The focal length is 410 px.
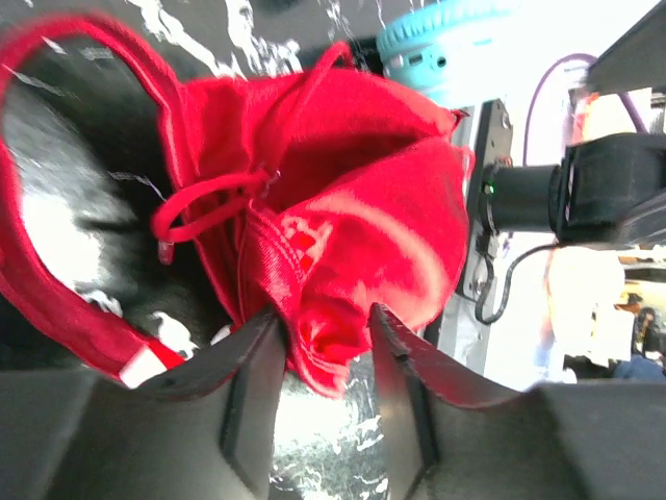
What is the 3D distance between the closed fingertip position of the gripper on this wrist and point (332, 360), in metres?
0.021

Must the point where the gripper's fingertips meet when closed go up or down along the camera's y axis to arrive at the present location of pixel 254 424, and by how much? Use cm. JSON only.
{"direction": "down", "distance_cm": 2.1}

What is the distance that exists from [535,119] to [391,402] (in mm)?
544

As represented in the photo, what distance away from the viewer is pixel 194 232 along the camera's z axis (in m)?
0.131

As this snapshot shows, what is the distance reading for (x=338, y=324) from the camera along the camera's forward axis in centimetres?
14.7

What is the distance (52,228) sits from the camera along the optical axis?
127 mm

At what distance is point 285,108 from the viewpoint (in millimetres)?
142

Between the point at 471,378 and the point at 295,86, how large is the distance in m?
0.115

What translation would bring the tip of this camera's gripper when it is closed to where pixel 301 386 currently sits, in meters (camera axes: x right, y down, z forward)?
(-0.016, 0.053, 0.072)

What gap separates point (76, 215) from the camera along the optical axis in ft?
0.435

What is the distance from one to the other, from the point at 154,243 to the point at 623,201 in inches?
12.19

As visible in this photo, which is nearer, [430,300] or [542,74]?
[430,300]

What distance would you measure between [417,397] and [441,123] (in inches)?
5.81

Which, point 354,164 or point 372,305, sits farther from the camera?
point 354,164

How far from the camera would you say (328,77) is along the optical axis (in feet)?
0.503

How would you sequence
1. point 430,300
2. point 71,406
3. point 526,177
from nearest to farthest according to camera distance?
1. point 71,406
2. point 430,300
3. point 526,177

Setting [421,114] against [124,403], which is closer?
[124,403]

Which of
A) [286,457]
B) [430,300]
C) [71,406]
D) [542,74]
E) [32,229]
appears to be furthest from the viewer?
[542,74]

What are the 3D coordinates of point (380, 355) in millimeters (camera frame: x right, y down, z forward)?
(13, 28, 113)

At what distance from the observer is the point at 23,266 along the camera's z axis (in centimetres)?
12.2

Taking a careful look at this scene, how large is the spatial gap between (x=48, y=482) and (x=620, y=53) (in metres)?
0.220

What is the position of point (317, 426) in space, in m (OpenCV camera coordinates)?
(-0.010, 0.100, 0.234)

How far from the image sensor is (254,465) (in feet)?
0.320

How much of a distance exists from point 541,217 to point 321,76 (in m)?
0.270

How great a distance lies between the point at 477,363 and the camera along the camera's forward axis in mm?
412

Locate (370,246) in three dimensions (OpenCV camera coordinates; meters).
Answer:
(0.013, -0.003, 0.142)

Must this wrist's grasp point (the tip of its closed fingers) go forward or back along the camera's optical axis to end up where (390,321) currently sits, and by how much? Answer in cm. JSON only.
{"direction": "back", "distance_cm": 2.6}
